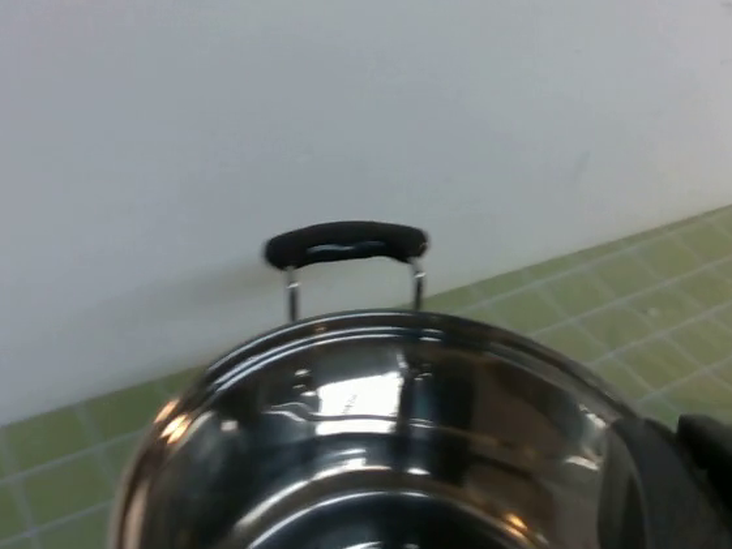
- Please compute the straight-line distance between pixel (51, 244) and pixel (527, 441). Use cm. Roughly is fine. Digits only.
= 27
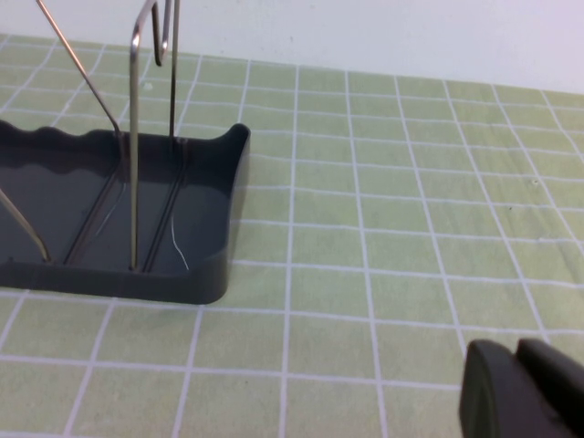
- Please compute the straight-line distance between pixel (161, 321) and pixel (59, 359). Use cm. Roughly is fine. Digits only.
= 6
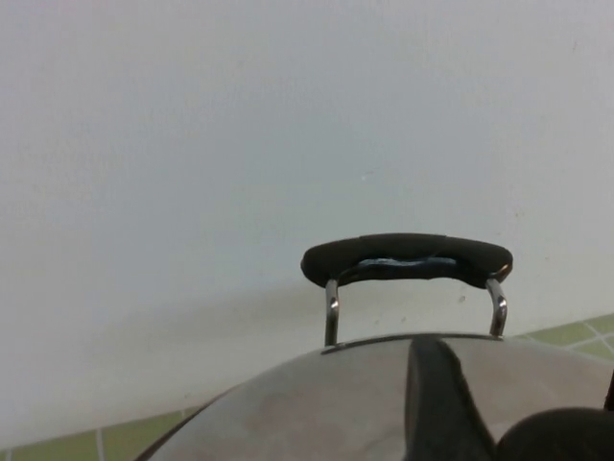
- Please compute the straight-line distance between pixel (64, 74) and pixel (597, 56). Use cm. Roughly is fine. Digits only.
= 29
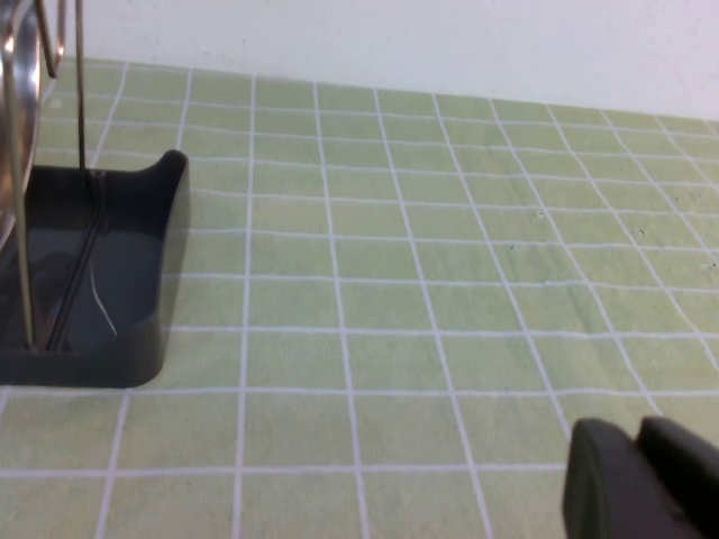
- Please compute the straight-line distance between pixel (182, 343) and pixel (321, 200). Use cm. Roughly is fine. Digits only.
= 16
